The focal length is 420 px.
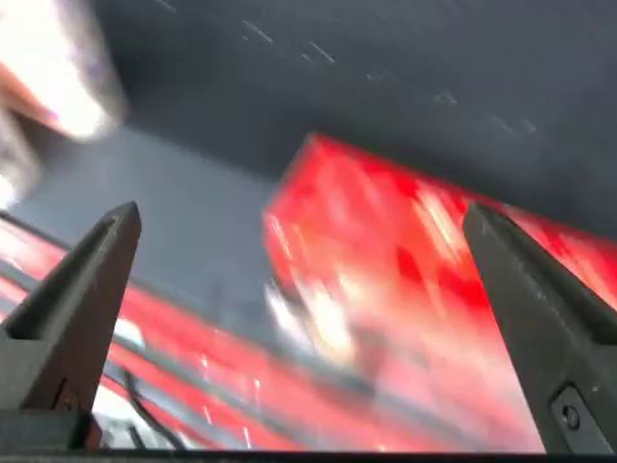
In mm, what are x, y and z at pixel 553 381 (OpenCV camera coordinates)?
(49, 30, 88)

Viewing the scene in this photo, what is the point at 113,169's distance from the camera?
366 millimetres

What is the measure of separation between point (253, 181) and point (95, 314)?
11.36 inches

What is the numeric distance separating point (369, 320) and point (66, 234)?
0.253 meters

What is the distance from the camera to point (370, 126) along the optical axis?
0.426 meters

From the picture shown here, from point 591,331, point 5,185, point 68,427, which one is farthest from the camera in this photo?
point 5,185

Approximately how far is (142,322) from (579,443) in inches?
11.77

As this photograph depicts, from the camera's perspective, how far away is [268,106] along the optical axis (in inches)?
16.76

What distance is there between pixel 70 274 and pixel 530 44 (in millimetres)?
414

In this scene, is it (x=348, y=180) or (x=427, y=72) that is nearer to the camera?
(x=348, y=180)

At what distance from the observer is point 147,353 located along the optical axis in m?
0.312

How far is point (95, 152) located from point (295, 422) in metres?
0.292

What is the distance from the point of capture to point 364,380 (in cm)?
29.0

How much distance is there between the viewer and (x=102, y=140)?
1.254 ft

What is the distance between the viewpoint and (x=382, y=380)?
290 mm

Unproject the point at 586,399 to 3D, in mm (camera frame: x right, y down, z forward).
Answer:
(48, 29, 78)

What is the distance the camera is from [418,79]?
0.436 meters

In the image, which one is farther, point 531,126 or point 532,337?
point 531,126

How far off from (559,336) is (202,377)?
0.877 ft

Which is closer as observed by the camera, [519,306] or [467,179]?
[519,306]

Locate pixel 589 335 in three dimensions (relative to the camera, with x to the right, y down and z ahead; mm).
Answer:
(54, 20, 85)

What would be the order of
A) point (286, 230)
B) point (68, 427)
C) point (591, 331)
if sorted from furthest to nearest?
point (286, 230), point (591, 331), point (68, 427)

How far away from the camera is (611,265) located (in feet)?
0.696
